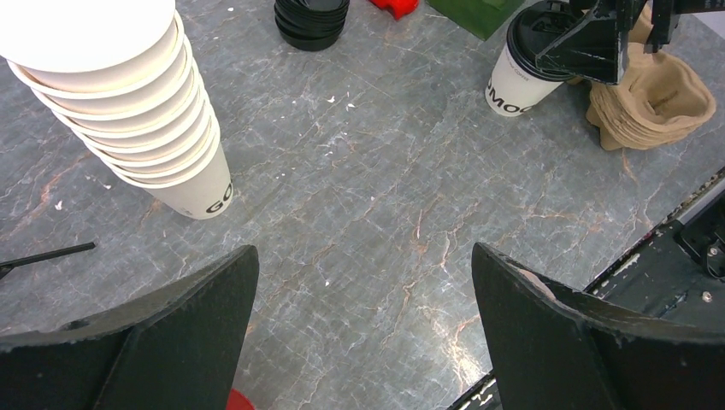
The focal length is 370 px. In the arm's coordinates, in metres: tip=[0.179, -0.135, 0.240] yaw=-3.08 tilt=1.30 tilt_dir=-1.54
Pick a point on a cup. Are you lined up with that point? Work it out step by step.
Cup: pixel (520, 85)
Spot straight below the gripper: (346, 320)
Offset right in the image ≈ 0.192 m
Offset up in the image ≈ 0.247 m
Image right, in the arm's axes = (cos(yaw), sin(yaw)) = (cos(-3.08), sin(-3.08)) = (-0.998, -0.062)
Image up, in the arm's axes = (-sin(yaw), cos(yaw)) = (0.062, -0.998)
Move = offset right * image right + offset up * image up = 0.192 * (-0.998, -0.062) + 0.247 * (0.062, -0.998) = (-0.176, -0.258) m
Goal = tip + move = (0.179, -0.135) + (-0.176, -0.258) = (0.003, -0.393) m
Distance to move = sqrt((-0.176)^2 + (-0.258)^2) = 0.312 m
Lined up (within 0.02 m)? 0.312 >= 0.02, so no
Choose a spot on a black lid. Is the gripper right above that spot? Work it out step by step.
Black lid: pixel (545, 20)
Spot straight below the gripper: (346, 320)
Offset right in the image ≈ 0.197 m
Offset up in the image ≈ 0.280 m
Image right, in the arm's axes = (cos(yaw), sin(yaw)) = (cos(-3.08), sin(-3.08)) = (-0.998, -0.062)
Image up, in the arm's axes = (-sin(yaw), cos(yaw)) = (0.062, -0.998)
Move = offset right * image right + offset up * image up = 0.197 * (-0.998, -0.062) + 0.280 * (0.062, -0.998) = (-0.179, -0.292) m
Goal = tip + move = (0.179, -0.135) + (-0.179, -0.292) = (0.000, -0.427) m
Distance to move = sqrt((-0.179)^2 + (-0.292)^2) = 0.342 m
Lined up (within 0.02 m)? 0.342 >= 0.02, so no
